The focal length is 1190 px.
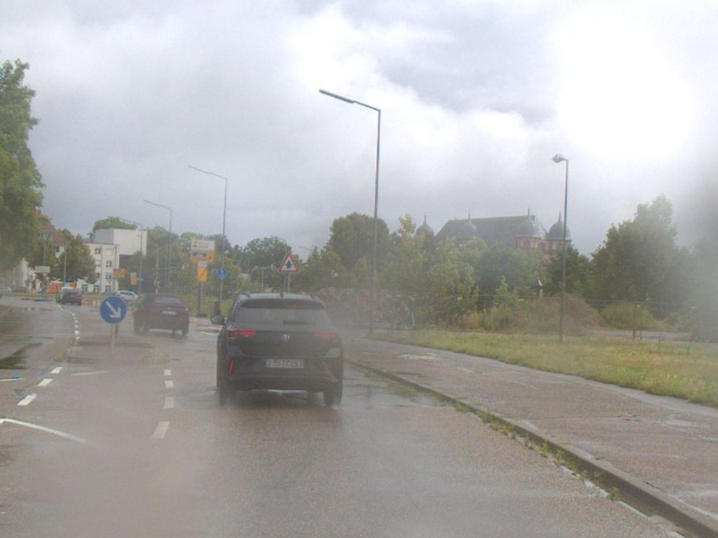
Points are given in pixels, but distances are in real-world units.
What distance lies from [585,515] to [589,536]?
1.06 m

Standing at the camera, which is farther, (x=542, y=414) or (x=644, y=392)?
(x=644, y=392)

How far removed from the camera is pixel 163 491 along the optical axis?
32.1ft

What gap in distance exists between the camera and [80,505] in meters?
9.10

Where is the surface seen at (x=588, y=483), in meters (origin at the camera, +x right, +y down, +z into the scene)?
(2.04, 1.82, 10.59)

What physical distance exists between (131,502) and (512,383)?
13923 millimetres

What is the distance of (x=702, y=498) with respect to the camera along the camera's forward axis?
930 cm

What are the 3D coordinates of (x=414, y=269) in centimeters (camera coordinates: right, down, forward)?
(323, 3, 6938)

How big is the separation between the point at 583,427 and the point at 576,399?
14.7 feet

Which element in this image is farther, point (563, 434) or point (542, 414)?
point (542, 414)

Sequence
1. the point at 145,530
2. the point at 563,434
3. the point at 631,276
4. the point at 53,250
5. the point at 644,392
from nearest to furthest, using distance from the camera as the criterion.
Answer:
1. the point at 145,530
2. the point at 563,434
3. the point at 644,392
4. the point at 53,250
5. the point at 631,276

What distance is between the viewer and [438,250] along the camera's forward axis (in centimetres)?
6982

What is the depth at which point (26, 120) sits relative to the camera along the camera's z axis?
2327 inches

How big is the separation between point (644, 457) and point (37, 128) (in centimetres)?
5220

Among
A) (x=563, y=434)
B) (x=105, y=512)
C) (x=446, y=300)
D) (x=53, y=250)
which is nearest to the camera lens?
(x=105, y=512)

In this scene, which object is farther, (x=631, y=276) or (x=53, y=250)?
(x=631, y=276)

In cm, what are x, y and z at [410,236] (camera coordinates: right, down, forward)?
(300, -176, 6976)

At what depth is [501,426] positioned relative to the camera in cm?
1473

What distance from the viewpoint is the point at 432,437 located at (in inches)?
541

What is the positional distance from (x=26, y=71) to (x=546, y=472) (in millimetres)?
52111

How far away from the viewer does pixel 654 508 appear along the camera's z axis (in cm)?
914

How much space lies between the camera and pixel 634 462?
36.2 feet

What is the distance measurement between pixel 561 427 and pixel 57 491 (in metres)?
6.93
